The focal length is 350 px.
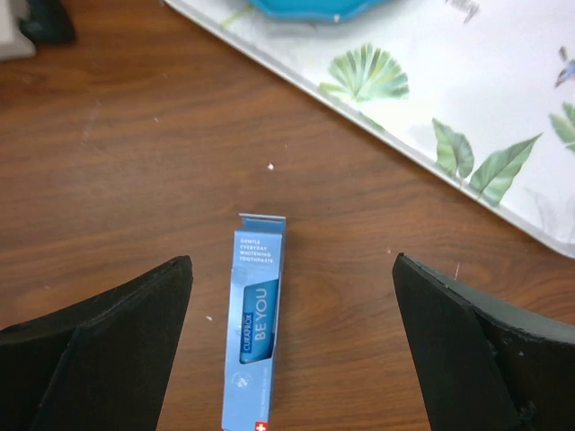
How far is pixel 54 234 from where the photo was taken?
305 millimetres

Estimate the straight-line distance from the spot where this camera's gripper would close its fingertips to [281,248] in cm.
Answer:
11.8

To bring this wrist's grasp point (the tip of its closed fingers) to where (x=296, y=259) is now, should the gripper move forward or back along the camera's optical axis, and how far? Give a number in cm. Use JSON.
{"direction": "forward", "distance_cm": 15.0}

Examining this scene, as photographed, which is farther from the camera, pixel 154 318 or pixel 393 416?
pixel 393 416

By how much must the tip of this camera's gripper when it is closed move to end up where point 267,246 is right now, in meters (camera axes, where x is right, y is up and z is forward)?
(-0.019, -0.001, 0.116)

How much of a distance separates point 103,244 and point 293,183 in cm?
17.2

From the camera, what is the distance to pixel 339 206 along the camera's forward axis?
0.970 feet

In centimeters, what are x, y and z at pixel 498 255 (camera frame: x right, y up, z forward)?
(17.0, -2.9, 29.3)

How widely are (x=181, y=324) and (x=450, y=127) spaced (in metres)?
0.253

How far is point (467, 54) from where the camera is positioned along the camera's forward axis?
0.918 feet

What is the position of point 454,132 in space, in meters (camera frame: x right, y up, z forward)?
(0.129, 0.072, 0.284)

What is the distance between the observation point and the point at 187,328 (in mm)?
305

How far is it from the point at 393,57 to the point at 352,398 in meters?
0.286

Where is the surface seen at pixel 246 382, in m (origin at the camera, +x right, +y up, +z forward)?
(-0.037, -0.124, 0.271)

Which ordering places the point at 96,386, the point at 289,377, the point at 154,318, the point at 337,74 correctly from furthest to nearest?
1. the point at 289,377
2. the point at 337,74
3. the point at 154,318
4. the point at 96,386

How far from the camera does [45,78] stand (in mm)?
298

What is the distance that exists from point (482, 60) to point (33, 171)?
38.7 cm

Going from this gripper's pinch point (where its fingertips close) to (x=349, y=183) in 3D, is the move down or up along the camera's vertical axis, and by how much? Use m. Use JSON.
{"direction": "up", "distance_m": 0.049}

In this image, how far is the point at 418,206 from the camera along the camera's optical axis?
0.293 m

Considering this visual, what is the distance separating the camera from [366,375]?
302mm

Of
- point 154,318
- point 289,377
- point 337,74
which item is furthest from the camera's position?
point 289,377

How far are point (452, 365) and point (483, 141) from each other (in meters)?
0.242

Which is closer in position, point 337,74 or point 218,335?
point 337,74

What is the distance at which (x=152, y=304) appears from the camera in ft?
0.360

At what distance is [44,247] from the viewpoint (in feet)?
1.002

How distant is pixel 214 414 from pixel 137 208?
0.191m

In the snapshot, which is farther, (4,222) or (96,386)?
(4,222)
